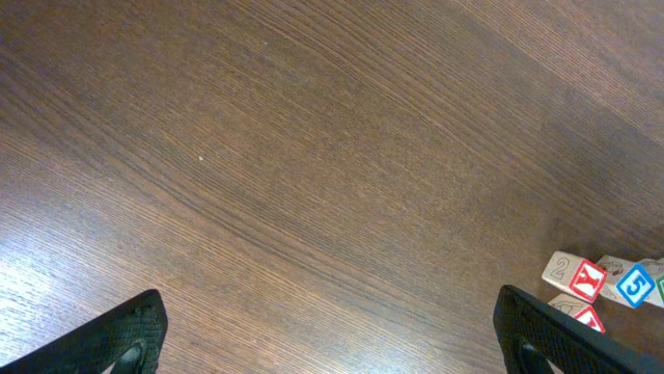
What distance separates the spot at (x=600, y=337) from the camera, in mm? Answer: 69
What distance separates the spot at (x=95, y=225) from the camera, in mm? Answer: 263
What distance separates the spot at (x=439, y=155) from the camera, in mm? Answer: 298
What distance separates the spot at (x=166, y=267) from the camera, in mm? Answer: 271
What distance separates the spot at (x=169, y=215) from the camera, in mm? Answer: 270
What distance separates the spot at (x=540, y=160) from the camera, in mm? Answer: 312
